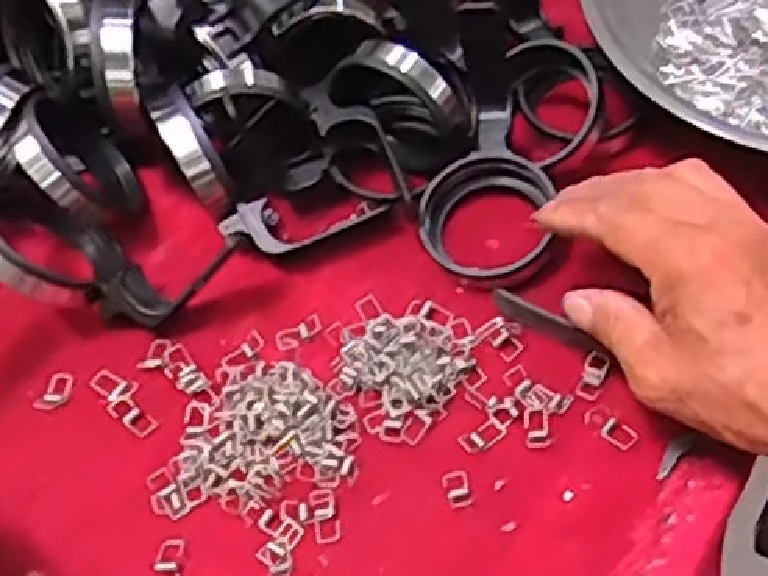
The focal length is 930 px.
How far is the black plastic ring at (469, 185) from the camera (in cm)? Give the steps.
Opposite edges: (419, 237), (554, 237)
True span: about 6.8 cm
Span in pixels = 554 - 419 = 135 px
Depth = focal length * true span / span in pixels = 930 * 6.8 / 135 = 46.8 cm
